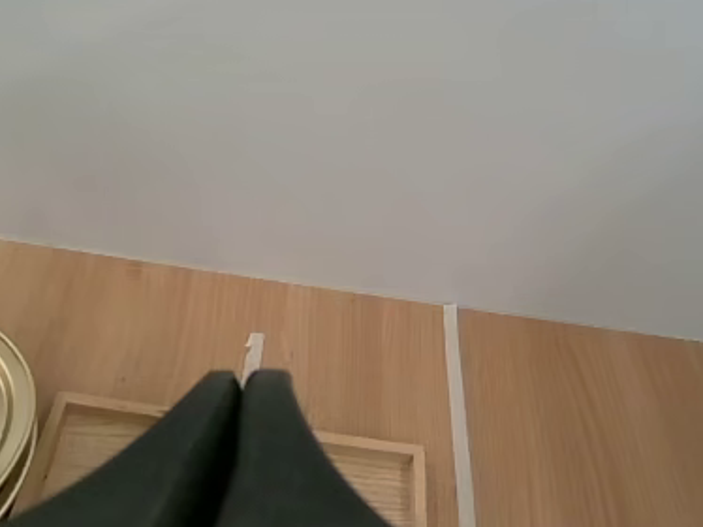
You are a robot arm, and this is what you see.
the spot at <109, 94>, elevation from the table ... 17.2 centimeters
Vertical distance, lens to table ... 48.9 centimeters
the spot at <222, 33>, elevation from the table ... 23.5 centimeters
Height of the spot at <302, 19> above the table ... 25.5 centimeters
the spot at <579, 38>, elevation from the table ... 27.2 centimeters
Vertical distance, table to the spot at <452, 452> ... 0.0 centimeters
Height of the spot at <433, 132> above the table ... 18.3 centimeters
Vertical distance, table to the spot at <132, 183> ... 8.8 centimeters
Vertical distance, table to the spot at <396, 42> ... 24.9 centimeters
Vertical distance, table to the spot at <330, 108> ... 19.0 centimeters
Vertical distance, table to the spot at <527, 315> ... 0.0 centimeters
